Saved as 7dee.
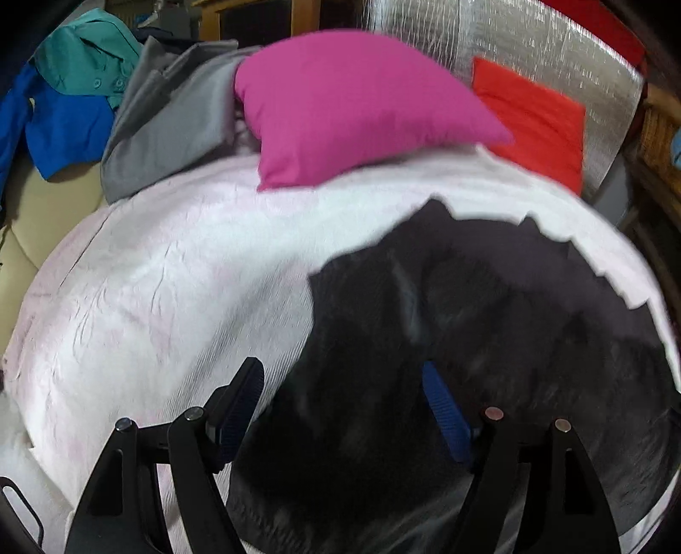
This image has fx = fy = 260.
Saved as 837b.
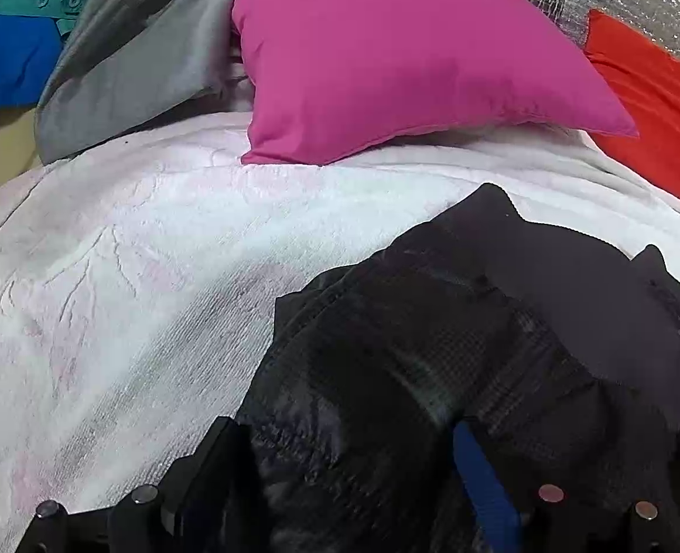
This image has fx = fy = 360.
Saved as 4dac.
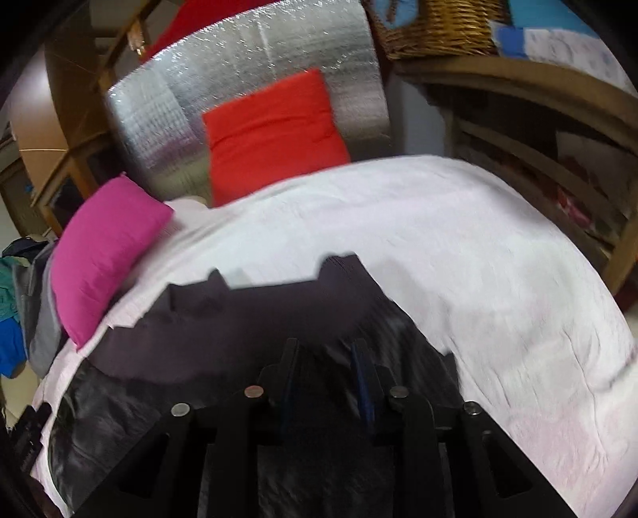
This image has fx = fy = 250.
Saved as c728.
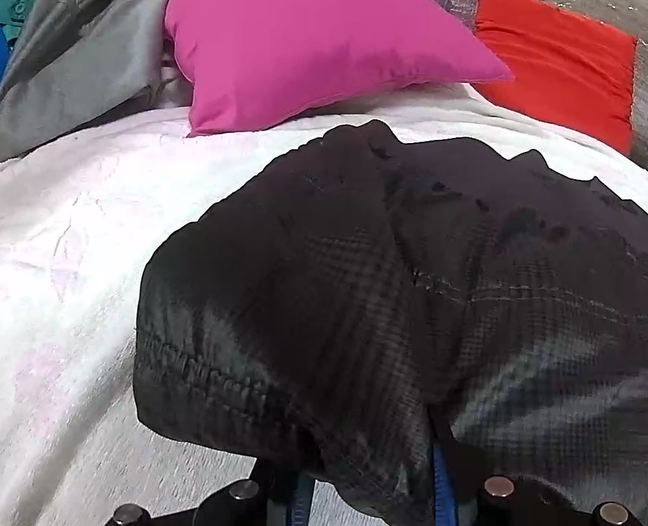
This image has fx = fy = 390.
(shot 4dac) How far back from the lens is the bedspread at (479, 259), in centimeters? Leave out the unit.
26.3
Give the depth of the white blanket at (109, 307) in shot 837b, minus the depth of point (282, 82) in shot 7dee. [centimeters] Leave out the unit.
-8.5
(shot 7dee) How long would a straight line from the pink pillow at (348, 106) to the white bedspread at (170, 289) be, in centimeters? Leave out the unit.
28.3
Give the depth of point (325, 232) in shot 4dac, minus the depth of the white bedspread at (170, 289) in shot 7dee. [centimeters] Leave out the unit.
14.4
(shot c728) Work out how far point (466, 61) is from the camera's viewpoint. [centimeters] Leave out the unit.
40.7
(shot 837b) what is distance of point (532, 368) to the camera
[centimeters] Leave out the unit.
12.2
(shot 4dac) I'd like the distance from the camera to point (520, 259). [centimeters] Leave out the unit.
24.1
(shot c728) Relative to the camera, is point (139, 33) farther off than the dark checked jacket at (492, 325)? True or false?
true
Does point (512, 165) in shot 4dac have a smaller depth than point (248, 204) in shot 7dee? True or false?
false
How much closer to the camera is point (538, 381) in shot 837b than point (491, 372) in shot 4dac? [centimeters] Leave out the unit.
5.5
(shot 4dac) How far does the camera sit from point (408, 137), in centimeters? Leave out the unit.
76.9
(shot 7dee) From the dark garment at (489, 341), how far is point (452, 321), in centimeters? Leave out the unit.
2.9
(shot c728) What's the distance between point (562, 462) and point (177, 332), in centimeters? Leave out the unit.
13.5
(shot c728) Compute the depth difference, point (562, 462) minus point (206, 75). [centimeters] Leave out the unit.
-27.2
